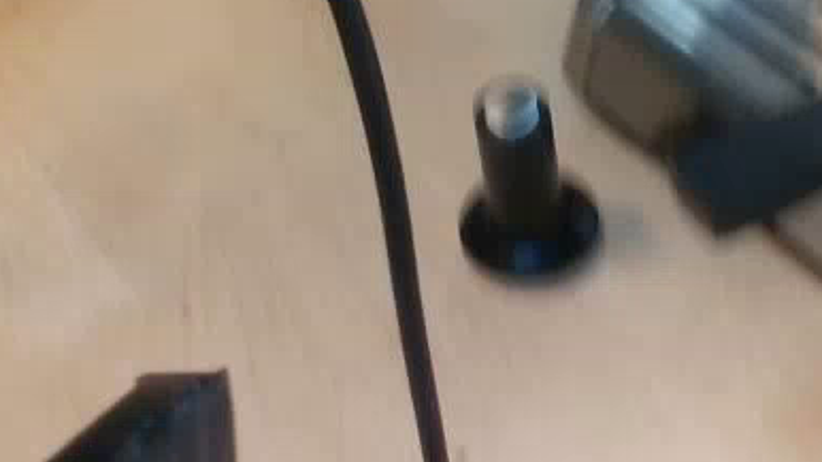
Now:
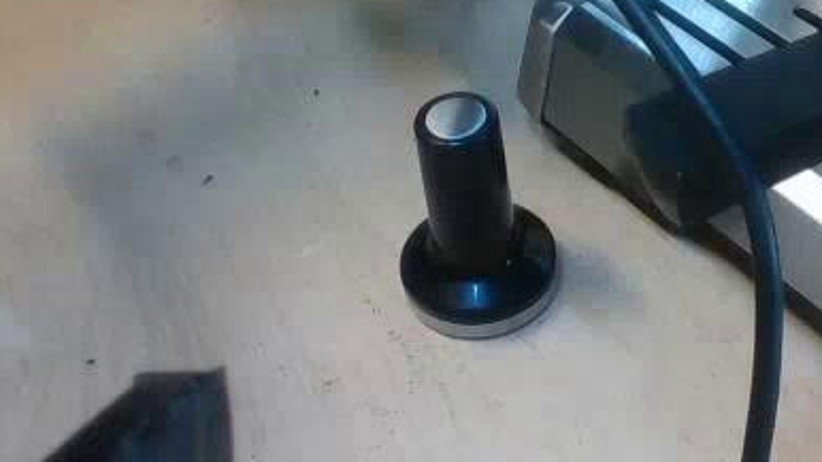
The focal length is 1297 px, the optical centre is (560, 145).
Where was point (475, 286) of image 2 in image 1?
[527, 247]
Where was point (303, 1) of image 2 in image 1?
out of view
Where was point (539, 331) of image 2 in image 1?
[585, 285]
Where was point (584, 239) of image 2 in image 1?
[622, 201]
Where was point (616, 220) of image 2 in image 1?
[652, 184]
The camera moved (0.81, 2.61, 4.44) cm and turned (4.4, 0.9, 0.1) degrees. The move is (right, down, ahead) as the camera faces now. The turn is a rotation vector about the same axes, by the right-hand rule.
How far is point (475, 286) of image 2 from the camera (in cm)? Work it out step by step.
Match in image 1: (527, 247)
Lens distortion: small
With the camera's turn undone = (527, 247) rotated by (-4.4, -0.9, -0.1) degrees = (506, 348)
Parallax in y = 348 - 286 = 62 px
Pixels from centre = 348 - 145 = 203 px
Depth = (focal length × move down - pixels from centre × move ahead) / parallax = (1297 × 2.61 - 203 × 4.44) / 62 = (3385.17 - 901.32) / 62 = 2483.85 / 62 = 40.1 cm
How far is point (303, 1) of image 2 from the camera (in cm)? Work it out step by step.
Match in image 1: out of view, so can't triangulate
Depth by eye ≈ 53.6 cm
